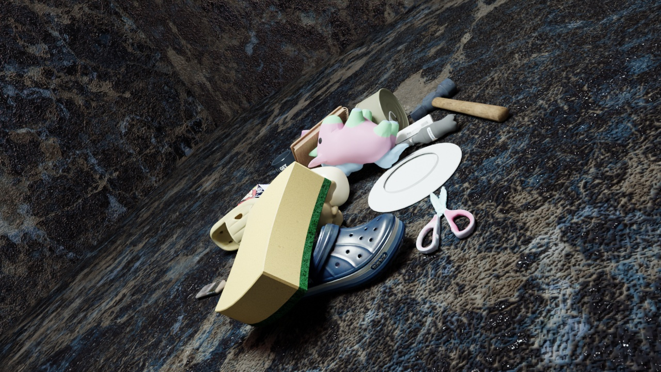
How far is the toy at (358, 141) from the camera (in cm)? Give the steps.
Opposite edges: (317, 145), (409, 145)
Physical span ≈ 20.8 cm
Span in pixels = 409 - 317 = 92 px
Focal length ≈ 470 px
Depth = focal length · physical span / span in pixels = 470 · 20.8 / 92 = 106.3 cm
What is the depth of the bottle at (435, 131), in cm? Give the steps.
Opposite edges: (405, 141), (455, 116)
Physical span ≈ 11.8 cm
Span in pixels = √((455 - 405)² + (141 - 116)²) = 56 px
Depth = focal length · physical span / span in pixels = 470 · 11.8 / 56 = 99.0 cm
